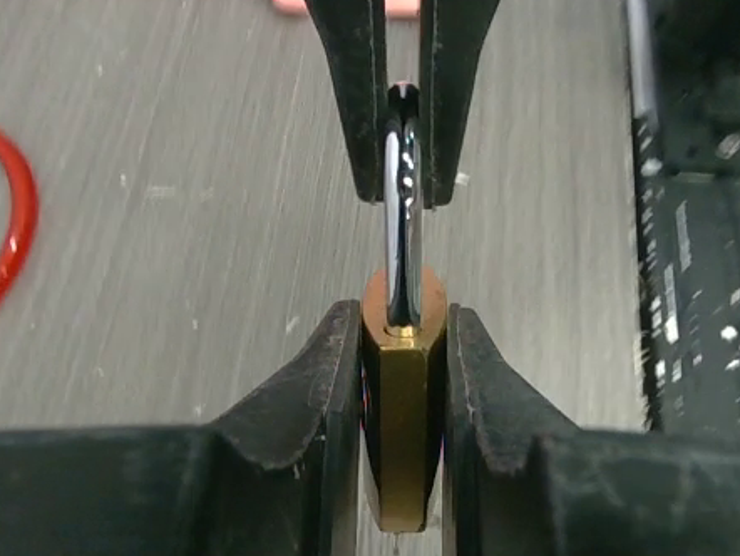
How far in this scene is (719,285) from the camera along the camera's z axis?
1.096ft

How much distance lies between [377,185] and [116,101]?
1.107 feet

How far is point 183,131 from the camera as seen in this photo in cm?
39.7

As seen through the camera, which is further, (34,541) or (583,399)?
(583,399)

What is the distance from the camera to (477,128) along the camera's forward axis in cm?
38.4

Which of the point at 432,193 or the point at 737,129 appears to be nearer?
the point at 432,193

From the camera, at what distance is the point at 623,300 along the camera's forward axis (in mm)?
335

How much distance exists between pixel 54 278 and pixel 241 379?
0.399 ft

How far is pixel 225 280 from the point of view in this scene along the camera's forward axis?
1.167 ft

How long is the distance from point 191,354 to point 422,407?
0.795ft

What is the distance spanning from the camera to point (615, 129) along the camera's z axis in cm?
37.7

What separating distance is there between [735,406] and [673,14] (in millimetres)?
227

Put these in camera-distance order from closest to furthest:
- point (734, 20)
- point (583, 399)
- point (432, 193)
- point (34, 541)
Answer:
point (34, 541) < point (432, 193) < point (583, 399) < point (734, 20)

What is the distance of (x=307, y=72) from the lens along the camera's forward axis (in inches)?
16.10

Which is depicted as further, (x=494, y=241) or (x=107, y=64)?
(x=107, y=64)

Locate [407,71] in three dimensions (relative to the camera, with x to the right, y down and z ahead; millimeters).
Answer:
(24, -129, 404)

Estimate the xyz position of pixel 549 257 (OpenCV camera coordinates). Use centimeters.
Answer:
(9.7, -1.1, 34.8)

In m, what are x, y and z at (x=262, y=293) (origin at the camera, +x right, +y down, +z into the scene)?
(-0.057, 0.008, 0.352)

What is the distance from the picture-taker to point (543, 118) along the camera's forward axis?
1.259 feet

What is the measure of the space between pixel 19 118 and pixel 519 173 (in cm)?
30.6

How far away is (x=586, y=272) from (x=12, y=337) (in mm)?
303

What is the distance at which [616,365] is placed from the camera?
32.2 cm

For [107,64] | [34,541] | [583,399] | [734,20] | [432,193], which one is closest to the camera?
[34,541]
